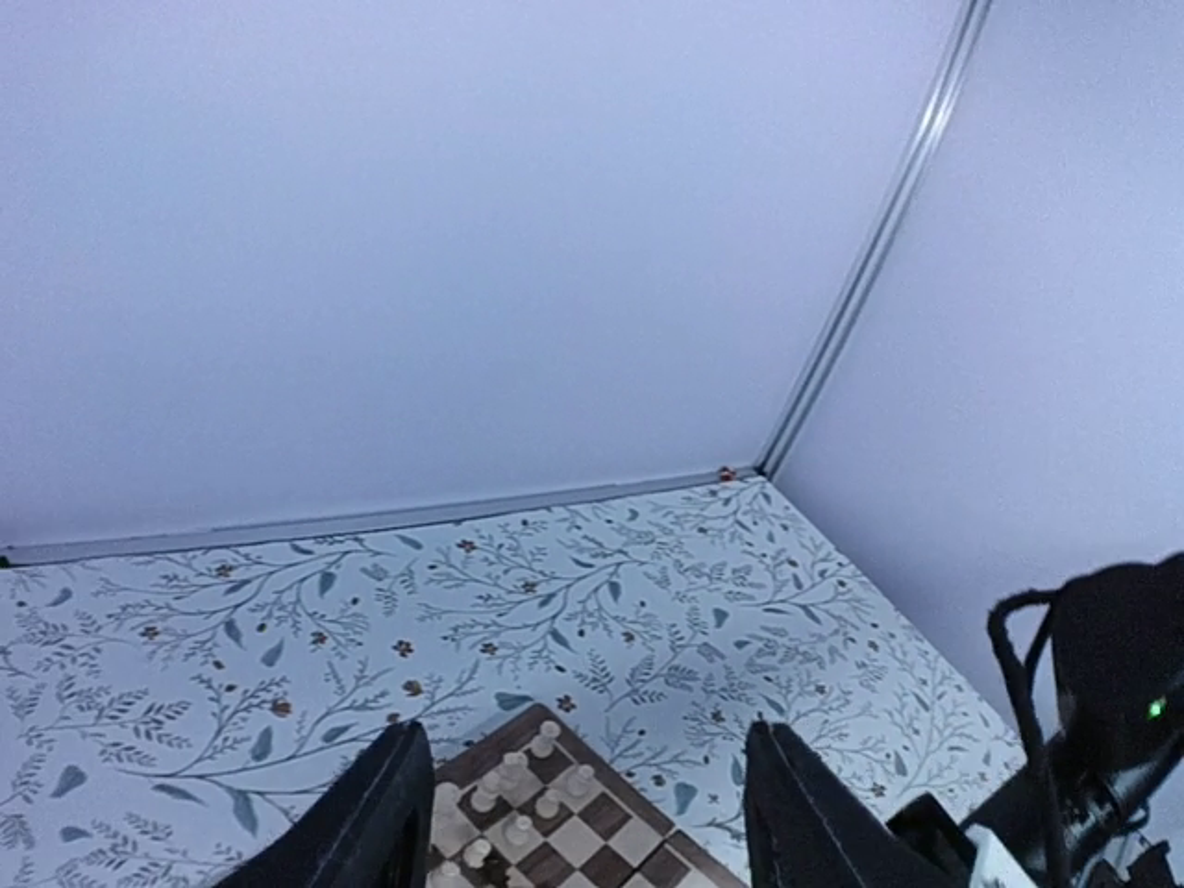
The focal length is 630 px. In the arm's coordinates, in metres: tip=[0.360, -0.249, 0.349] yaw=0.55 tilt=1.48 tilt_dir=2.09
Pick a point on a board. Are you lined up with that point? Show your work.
Board: at (605, 840)
Spot straight below the gripper: below the picture
Offset right in the picture ≈ 0.119 m
Offset up in the picture ≈ 0.124 m
Picture right, in the arm's axes = (cos(yaw), sin(yaw)) = (cos(0.55), sin(0.55)) = (0.853, 0.523)
Picture up, in the arm's axes = (-sin(yaw), cos(yaw)) = (-0.523, 0.853)
Move = offset right × picture right + offset up × picture up = 0.119 × (0.853, 0.523) + 0.124 × (-0.523, 0.853) = (0.037, 0.168) m
Target = tip + move = (0.360, -0.249) + (0.037, 0.168) = (0.397, -0.081) m
Length of the move = √(0.037² + 0.168²) = 0.172 m
Lined up (within 0.02 m)? 0.172 ≥ 0.02, so no
